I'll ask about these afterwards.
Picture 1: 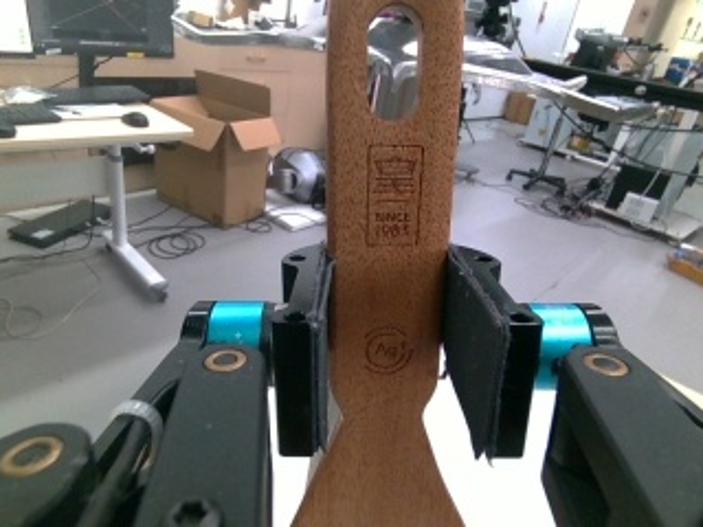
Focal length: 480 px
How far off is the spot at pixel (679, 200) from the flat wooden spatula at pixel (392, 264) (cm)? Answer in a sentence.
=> A straight line from the flat wooden spatula at pixel (392, 264) to the spot at pixel (679, 200) would be 450.3 cm long.
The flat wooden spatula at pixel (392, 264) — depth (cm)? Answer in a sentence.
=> The distance between the lens and the flat wooden spatula at pixel (392, 264) is 9.1 cm.
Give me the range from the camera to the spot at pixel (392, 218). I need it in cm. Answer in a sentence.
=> The distance between the lens and the spot at pixel (392, 218) is 9.1 cm.
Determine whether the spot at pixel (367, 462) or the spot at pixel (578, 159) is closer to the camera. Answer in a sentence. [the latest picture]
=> Looking at the spot at pixel (367, 462) and the spot at pixel (578, 159), what sits nearer the lens is the spot at pixel (367, 462).
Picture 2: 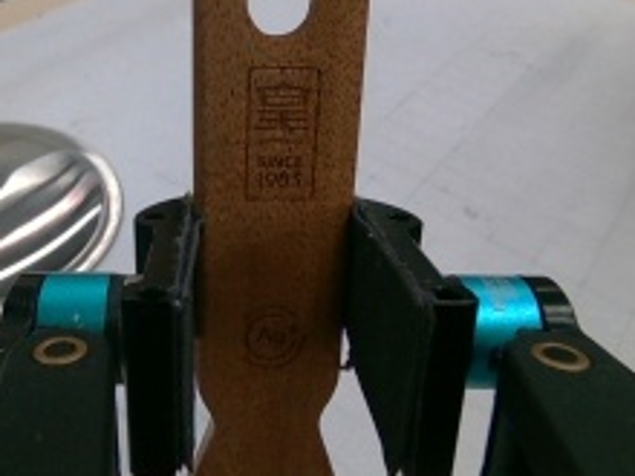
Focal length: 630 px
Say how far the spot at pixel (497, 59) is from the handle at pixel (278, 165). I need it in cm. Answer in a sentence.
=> The real-world distance between the spot at pixel (497, 59) and the handle at pixel (278, 165) is approximately 44.9 cm.
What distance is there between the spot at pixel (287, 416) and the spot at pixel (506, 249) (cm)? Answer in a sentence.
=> The vector from the spot at pixel (287, 416) to the spot at pixel (506, 249) has a length of 26.5 cm.
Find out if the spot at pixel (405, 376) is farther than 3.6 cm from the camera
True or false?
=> true
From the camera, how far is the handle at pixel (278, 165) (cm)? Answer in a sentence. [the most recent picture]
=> The z-distance from the camera to the handle at pixel (278, 165) is 8.9 cm.
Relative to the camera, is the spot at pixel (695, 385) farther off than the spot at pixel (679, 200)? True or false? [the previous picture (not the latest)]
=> false
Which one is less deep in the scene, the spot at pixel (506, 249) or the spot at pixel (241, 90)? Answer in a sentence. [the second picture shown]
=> Of the spot at pixel (506, 249) and the spot at pixel (241, 90), nearest the camera position is the spot at pixel (241, 90).
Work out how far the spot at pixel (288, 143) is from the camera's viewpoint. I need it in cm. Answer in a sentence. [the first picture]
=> The camera sees the spot at pixel (288, 143) at a depth of 324.4 cm.
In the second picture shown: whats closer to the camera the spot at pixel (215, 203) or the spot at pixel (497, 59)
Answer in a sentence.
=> Looking at the spot at pixel (215, 203) and the spot at pixel (497, 59), the camera sits closer to the spot at pixel (215, 203).
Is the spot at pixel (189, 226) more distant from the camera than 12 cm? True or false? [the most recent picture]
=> false
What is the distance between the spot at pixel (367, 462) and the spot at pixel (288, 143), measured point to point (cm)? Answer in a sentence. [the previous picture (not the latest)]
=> The 3D distance between the spot at pixel (367, 462) and the spot at pixel (288, 143) comes to 329.3 cm.
